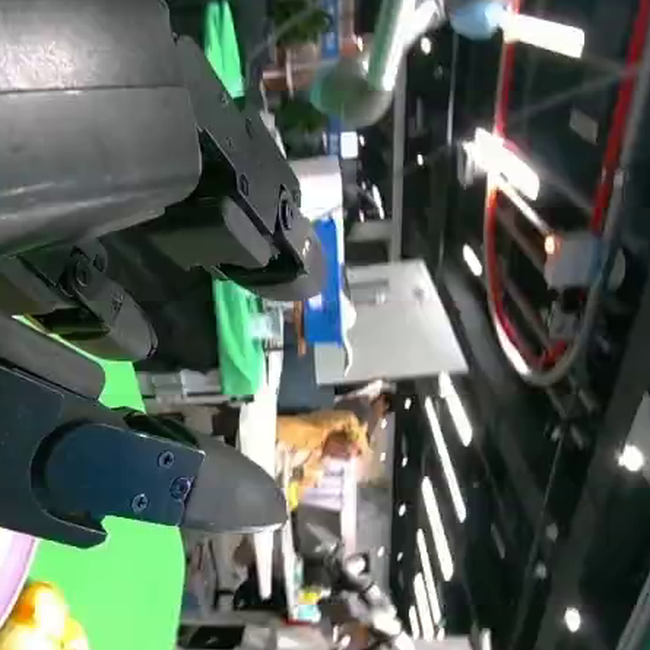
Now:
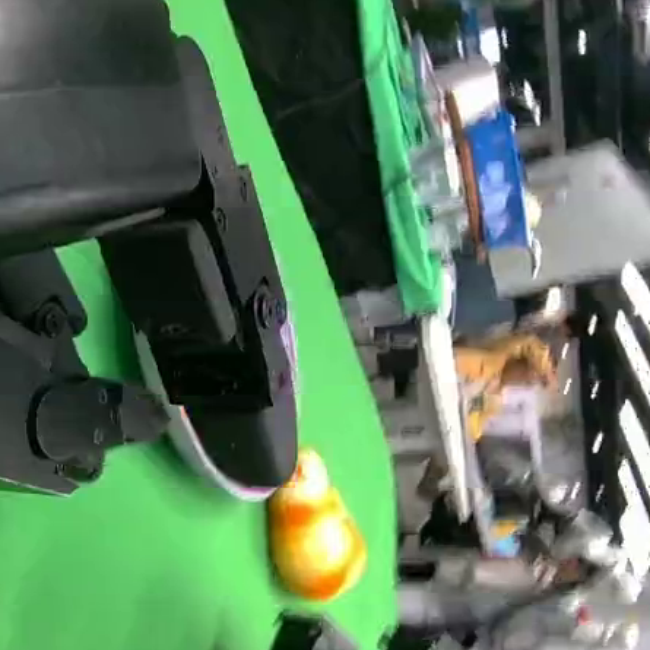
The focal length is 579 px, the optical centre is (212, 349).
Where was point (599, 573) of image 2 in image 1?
[384, 643]
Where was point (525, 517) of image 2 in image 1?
[328, 586]
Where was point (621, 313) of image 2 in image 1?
[429, 398]
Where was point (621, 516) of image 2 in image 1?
[415, 577]
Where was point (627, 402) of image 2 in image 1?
[428, 477]
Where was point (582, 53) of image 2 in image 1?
[419, 168]
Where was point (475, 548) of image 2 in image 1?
[282, 613]
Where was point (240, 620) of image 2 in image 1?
out of view
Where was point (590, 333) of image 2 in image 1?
[406, 408]
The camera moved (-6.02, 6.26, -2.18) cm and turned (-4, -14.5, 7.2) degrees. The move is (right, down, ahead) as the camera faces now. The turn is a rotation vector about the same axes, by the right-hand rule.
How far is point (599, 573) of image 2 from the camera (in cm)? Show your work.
In image 1: (384, 643)
Lens distortion: too large to triangulate
Depth by eye ≈ 216.9 cm
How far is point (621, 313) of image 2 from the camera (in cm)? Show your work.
In image 1: (429, 398)
Lens distortion: too large to triangulate
Depth by eye ≈ 510.5 cm
